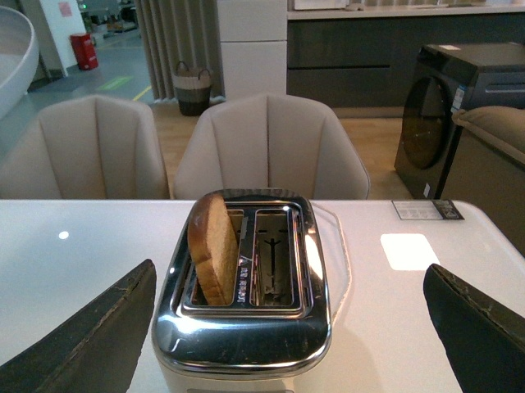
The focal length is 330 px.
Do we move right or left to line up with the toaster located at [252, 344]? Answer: left
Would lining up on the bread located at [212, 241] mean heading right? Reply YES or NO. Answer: NO
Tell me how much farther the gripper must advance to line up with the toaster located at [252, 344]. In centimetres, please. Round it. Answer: 9 centimeters
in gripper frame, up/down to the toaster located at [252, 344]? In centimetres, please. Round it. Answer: down by 15 centimeters
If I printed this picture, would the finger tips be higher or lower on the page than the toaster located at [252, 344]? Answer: higher
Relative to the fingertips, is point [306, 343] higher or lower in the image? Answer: lower
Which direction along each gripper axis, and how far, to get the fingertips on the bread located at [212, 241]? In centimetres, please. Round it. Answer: left by 6 centimeters, down by 12 centimeters, forward by 17 centimeters
